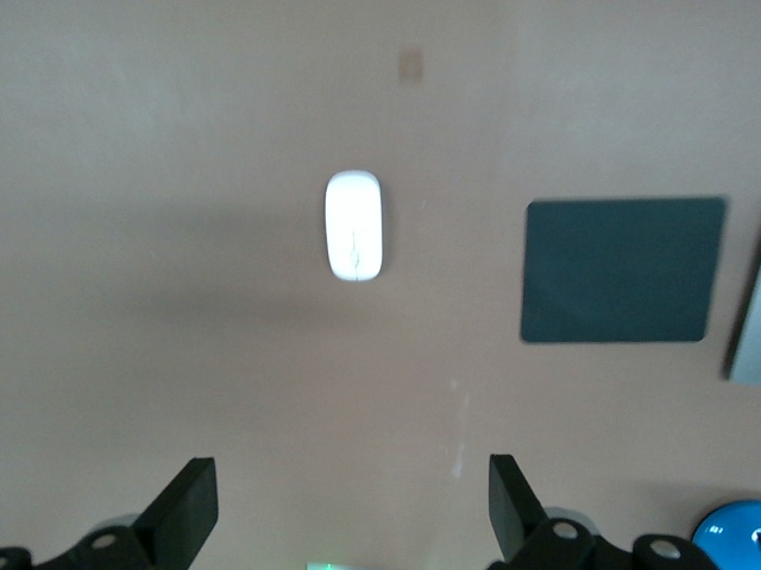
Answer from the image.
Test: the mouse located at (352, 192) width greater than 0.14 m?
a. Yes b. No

b. No

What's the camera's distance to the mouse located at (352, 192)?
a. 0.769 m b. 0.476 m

b. 0.476 m

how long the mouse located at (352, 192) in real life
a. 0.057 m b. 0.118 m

b. 0.118 m

